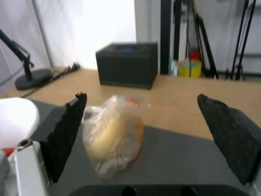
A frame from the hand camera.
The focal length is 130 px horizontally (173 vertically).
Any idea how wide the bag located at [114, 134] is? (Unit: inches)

4 inches

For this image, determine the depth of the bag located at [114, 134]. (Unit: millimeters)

221 millimeters

